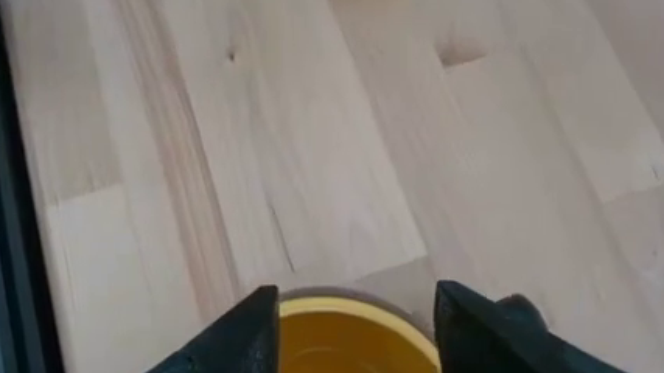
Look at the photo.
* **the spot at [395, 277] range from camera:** 25.2 centimeters.
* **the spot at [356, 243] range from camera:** 25.8 centimeters.
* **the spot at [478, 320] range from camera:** 8.5 centimeters.
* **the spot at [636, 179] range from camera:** 26.9 centimeters.
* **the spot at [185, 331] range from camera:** 24.3 centimeters.
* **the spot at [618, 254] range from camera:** 25.7 centimeters.
